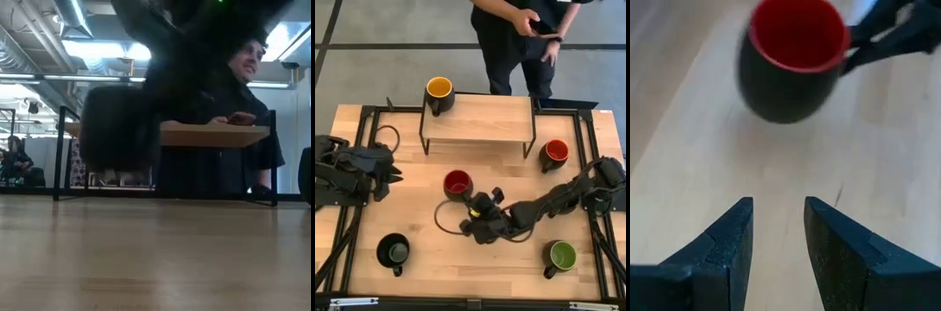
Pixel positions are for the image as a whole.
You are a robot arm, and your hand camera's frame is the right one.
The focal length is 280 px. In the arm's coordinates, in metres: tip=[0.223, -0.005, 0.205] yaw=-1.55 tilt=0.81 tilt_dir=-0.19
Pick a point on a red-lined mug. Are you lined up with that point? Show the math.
Red-lined mug: at (794, 60)
Going straight down, the gripper lands at: (721, 258)
Gap right in the image ≈ 0.057 m
Gap up in the image ≈ 0.185 m
Image right, in the arm's axes = (cos(yaw), sin(yaw)) = (cos(-1.55), sin(-1.55)) = (0.021, -1.000)
Image up, in the arm's axes = (-sin(yaw), cos(yaw)) = (1.000, 0.021)
Move = gap right × image right + gap up × image up = 0.057 × (0.021, -1.000) + 0.185 × (1.000, 0.021) = (0.186, -0.053) m
Goal = tip + move = (0.223, -0.005) + (0.186, -0.053) = (0.409, -0.058) m
Distance to move = √(0.186² + (-0.053)²) = 0.193 m
Lined up (within 0.02 m)? 0.193 ≥ 0.02, so no
